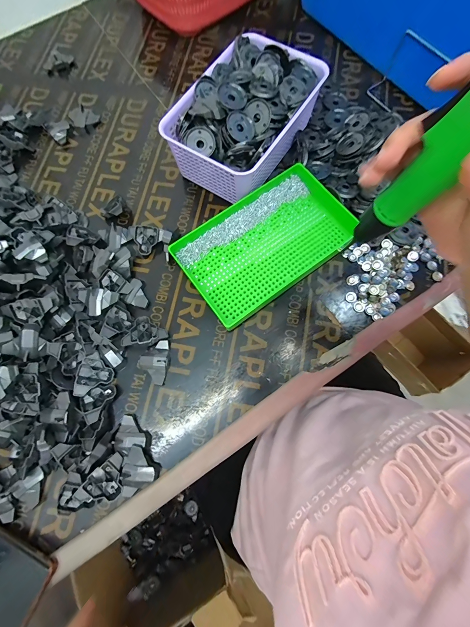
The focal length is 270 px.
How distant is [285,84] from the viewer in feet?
1.292

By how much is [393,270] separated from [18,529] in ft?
1.963

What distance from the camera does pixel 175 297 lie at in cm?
41.3

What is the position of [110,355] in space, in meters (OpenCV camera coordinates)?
(-0.172, 0.057, 0.378)

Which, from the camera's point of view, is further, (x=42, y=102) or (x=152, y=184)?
(x=42, y=102)

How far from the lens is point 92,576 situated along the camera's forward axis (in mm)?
709

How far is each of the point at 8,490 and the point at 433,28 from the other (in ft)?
2.789

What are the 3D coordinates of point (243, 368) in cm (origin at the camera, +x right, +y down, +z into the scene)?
(1.2, 7.6, 38.1)

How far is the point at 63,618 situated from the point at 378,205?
43.05 inches

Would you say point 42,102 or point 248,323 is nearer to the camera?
point 248,323

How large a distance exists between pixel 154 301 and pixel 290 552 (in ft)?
1.080

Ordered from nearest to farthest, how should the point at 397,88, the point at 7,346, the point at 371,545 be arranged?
the point at 371,545
the point at 7,346
the point at 397,88

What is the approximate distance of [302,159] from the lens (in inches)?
16.83

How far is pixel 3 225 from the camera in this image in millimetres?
398

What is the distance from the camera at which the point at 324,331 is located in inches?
15.40

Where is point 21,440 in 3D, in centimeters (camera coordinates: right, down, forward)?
(-27.4, 16.4, 35.3)

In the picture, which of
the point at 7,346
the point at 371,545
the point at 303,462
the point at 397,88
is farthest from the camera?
the point at 397,88

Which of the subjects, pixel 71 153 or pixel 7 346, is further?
pixel 71 153

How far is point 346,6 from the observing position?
0.486 meters

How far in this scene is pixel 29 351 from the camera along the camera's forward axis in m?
0.350

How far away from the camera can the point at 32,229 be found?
402 millimetres

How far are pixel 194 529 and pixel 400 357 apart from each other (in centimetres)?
82.2

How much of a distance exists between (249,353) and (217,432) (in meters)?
0.111
